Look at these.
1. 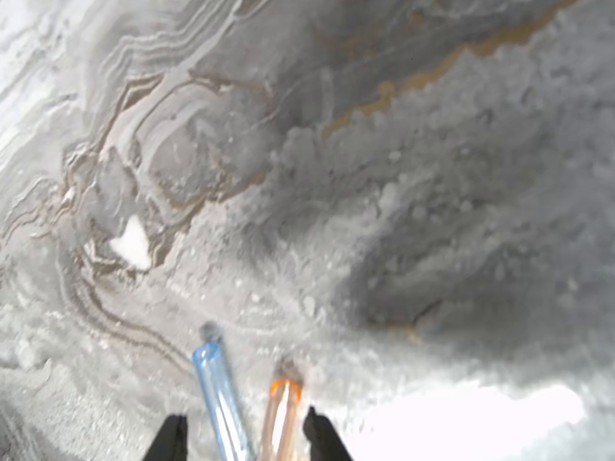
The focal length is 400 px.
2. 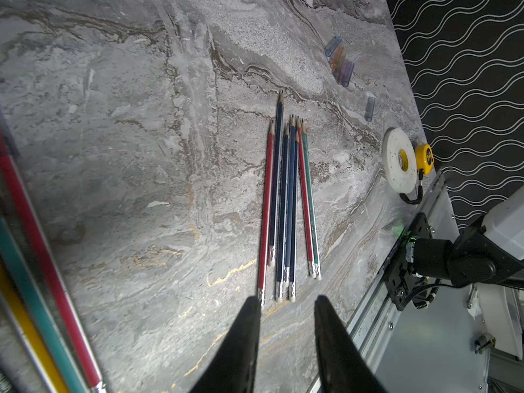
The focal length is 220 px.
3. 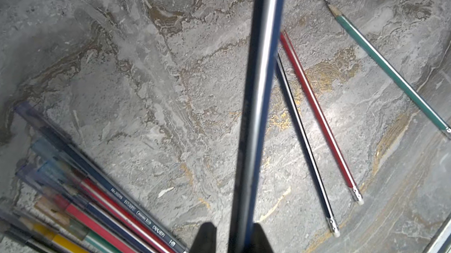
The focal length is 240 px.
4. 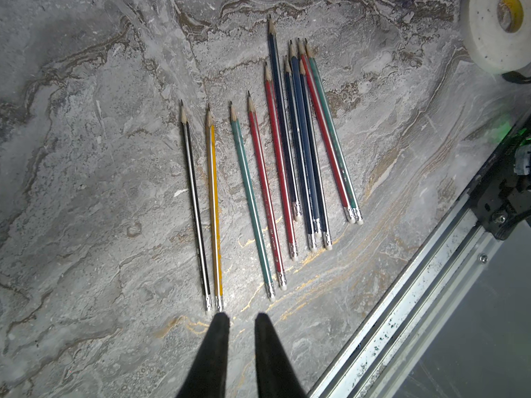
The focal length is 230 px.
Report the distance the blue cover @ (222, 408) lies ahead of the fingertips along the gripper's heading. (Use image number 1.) ~34 millimetres
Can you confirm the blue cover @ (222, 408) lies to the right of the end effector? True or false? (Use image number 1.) False
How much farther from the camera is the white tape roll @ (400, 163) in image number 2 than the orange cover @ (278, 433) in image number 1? 301 millimetres
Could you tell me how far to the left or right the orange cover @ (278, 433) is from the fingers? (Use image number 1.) Right 8 millimetres
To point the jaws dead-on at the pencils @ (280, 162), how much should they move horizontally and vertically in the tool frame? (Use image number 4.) Right 36 millimetres, up 12 millimetres
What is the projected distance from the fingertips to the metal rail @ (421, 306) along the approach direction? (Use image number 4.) ~133 millimetres
